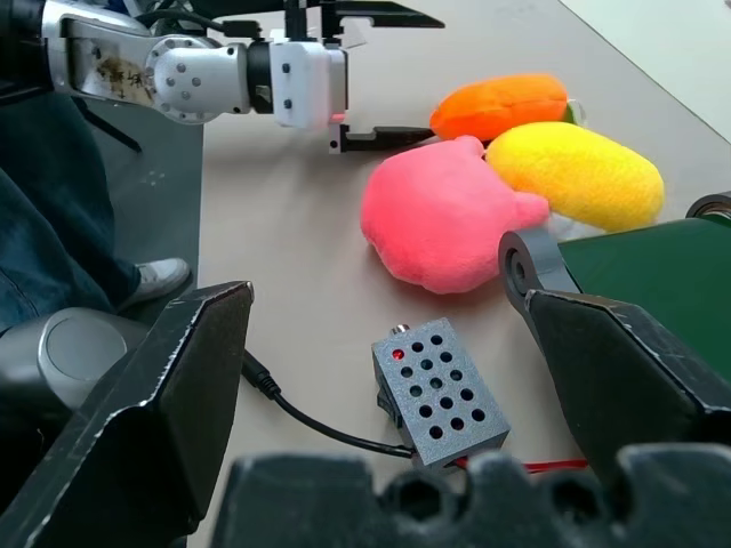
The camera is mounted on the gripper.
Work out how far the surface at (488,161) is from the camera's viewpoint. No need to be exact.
Depth: 282 millimetres.
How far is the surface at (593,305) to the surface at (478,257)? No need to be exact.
Approximately 158 millimetres.
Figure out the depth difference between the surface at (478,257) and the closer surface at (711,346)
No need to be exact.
73 millimetres farther.
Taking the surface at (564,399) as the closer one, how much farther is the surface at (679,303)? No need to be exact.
About 85 millimetres.
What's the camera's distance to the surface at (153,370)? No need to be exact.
Somewhere near 61 millimetres.
